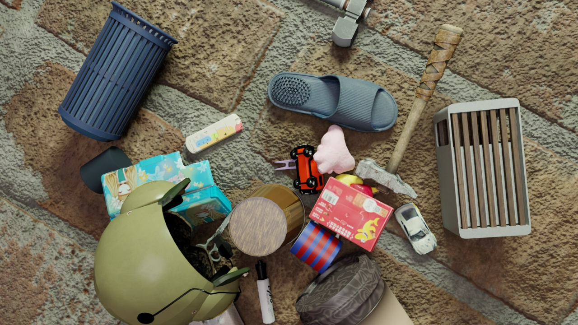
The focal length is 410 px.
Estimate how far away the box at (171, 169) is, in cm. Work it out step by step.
Edges: (108, 215), (218, 187)
Real size ≈ 22.5 cm
Apparent size = √((218 - 108)² + (215 - 187)²) = 114 px
Depth = focal length · real size / apparent size = 410 · 22.5 / 114 = 80.9 cm
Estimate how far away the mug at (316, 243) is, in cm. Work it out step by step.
Edges: (299, 236), (333, 259)
Real size ≈ 8.3 cm
Apparent size = √((333 - 299)² + (259 - 236)²) = 41 px
Depth = focal length · real size / apparent size = 410 · 8.3 / 41 = 83.0 cm
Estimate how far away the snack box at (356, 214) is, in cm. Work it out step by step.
Edges: (318, 197), (382, 231)
Real size ≈ 13.4 cm
Apparent size = √((382 - 318)² + (231 - 197)²) = 72 px
Depth = focal length · real size / apparent size = 410 · 13.4 / 72 = 76.3 cm
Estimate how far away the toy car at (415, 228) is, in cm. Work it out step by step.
Edges: (402, 205), (430, 252)
Real size ≈ 10.6 cm
Apparent size = √((430 - 402)² + (252 - 205)²) = 55 px
Depth = focal length · real size / apparent size = 410 · 10.6 / 55 = 79.0 cm
